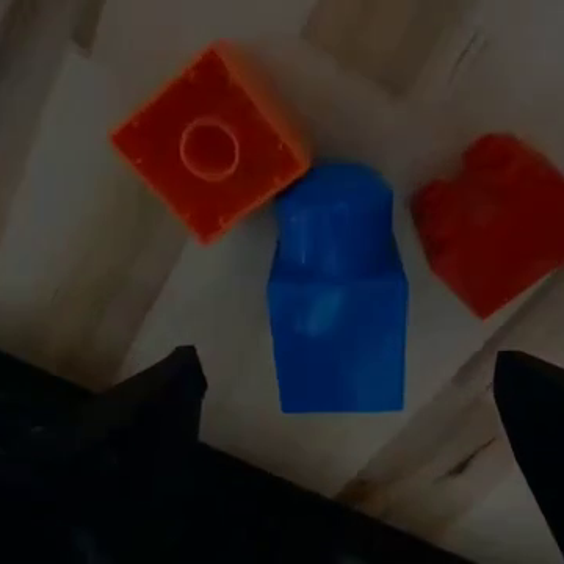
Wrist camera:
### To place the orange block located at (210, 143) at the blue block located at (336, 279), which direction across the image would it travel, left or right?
Right.

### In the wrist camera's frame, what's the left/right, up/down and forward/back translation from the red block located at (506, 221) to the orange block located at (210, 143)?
Left 62 millimeters; up 17 millimeters; forward 2 millimeters.

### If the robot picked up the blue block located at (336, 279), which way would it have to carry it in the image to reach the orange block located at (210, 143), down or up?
Up.

